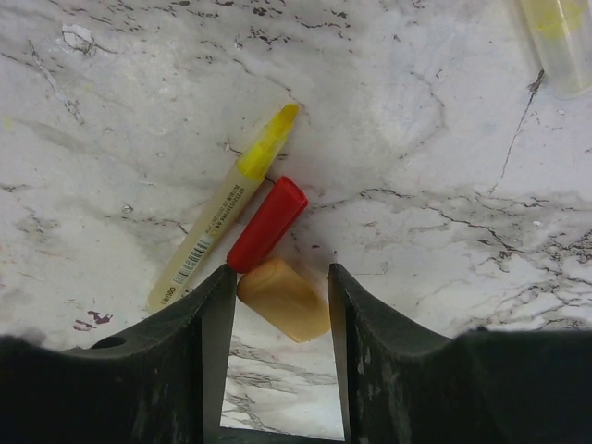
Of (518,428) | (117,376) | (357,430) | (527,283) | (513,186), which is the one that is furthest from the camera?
(527,283)

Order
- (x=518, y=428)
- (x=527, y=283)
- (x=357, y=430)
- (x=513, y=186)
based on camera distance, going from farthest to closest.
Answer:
(x=527, y=283), (x=513, y=186), (x=357, y=430), (x=518, y=428)

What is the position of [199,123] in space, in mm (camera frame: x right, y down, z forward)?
(-31, -32, 113)

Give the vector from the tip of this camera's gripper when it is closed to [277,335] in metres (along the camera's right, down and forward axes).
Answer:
(-0.005, 0.036, 0.031)

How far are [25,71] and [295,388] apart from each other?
0.633 ft

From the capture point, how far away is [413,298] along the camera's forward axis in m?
0.167

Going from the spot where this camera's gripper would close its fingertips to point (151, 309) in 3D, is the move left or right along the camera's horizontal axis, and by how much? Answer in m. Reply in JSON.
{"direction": "left", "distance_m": 0.055}

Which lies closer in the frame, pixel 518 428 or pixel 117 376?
pixel 518 428

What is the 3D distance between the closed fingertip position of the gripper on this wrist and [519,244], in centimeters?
9.8

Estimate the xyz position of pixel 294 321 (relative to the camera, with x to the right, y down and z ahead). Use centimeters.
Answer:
(-0.2, 3.9, 14.7)

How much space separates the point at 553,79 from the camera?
108mm

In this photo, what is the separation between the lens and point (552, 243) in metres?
0.150

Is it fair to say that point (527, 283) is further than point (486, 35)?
Yes

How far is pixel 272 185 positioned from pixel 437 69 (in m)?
0.063

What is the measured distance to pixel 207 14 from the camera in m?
0.095

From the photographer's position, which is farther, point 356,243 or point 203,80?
point 356,243

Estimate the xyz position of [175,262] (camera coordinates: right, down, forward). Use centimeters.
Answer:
(-4.8, 1.5, 14.0)

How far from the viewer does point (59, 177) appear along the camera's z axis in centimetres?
12.2

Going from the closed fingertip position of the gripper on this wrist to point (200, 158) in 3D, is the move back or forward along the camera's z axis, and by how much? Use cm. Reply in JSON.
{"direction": "back", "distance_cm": 2.9}

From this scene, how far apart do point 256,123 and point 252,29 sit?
0.027 meters

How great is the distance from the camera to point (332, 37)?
0.099m

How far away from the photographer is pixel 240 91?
10.7 centimetres

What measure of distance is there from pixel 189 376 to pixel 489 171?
116mm

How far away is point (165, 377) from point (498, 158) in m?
0.121

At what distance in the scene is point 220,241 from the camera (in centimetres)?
14.0

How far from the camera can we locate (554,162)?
12.6 cm

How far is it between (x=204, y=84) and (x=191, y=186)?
0.036 m
